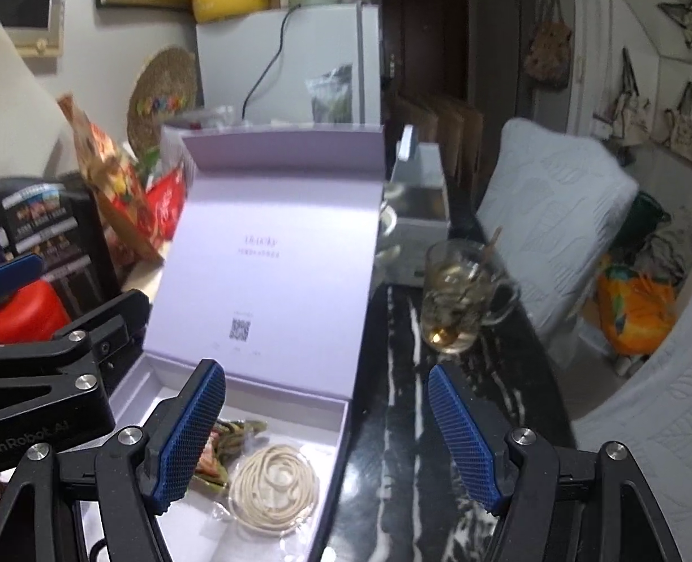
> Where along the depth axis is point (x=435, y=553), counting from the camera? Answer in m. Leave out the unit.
0.213
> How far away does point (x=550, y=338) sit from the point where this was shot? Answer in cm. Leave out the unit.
56.2
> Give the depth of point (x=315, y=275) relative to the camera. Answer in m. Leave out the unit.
0.314
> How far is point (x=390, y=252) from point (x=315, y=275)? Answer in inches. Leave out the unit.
4.8
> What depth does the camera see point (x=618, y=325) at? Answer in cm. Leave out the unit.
99.1
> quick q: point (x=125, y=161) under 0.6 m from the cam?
yes
